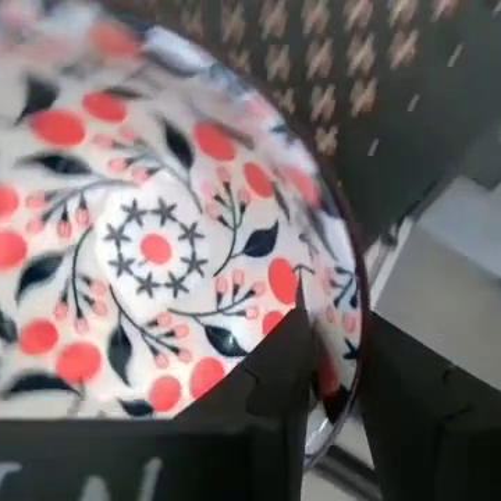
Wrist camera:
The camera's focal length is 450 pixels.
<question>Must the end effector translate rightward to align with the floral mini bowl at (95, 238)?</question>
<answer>no</answer>
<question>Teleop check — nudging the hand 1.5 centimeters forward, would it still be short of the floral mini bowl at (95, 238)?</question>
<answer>yes</answer>
